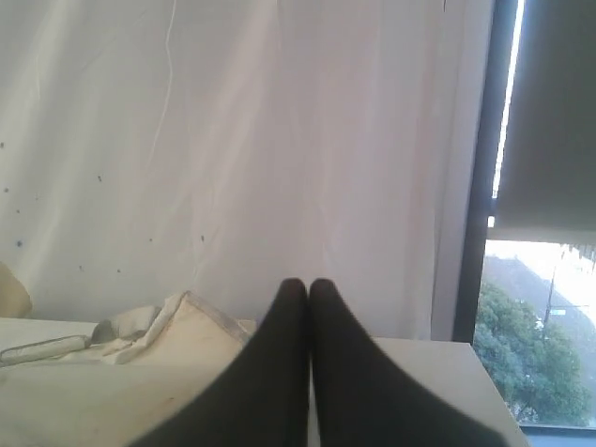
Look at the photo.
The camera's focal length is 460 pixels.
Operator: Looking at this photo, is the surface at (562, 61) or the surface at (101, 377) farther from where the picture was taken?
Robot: surface at (562, 61)
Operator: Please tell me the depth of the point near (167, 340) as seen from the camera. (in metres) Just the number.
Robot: 0.675
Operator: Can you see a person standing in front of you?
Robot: No, there is no person in view.
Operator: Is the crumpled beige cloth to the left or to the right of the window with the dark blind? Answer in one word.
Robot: Left
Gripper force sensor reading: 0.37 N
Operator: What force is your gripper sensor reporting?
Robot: My gripper force sensor is reporting 0.37 N.
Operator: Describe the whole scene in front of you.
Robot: A tall white sheet or curtain hangs behind a pale surface with crumpled beige fabric on its left side. On the right is a window with a dark blind partly lowered, and green foliage shows in bright daylight below it. Dark, blurry gripper fingers reach up from the bottom of the view.
